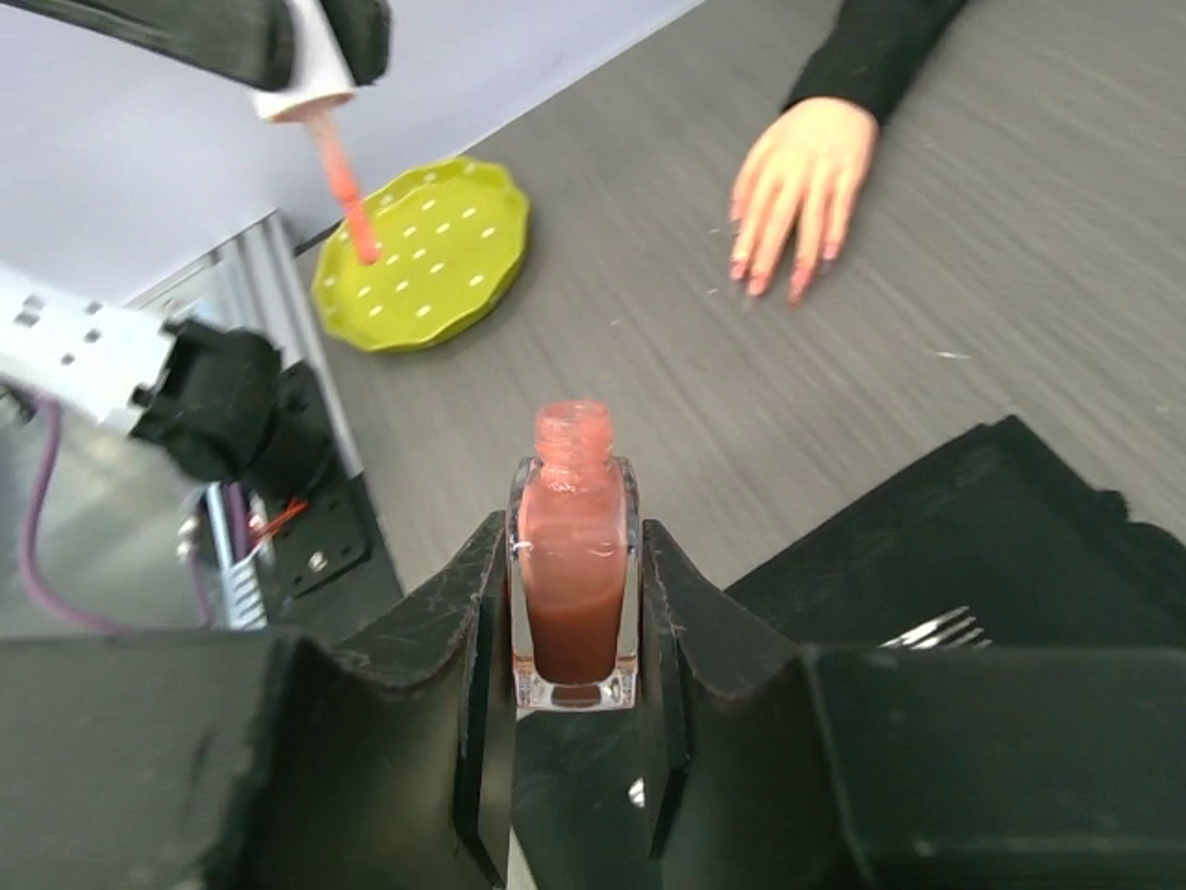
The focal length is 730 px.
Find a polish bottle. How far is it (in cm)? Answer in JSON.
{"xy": [575, 533], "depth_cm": 10.6}
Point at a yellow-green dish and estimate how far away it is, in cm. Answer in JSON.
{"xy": [451, 217], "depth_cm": 62.1}
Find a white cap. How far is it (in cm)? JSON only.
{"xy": [323, 82], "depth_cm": 11.9}
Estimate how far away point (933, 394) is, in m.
0.431
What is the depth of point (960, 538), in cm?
38.3
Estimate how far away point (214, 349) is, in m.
0.436
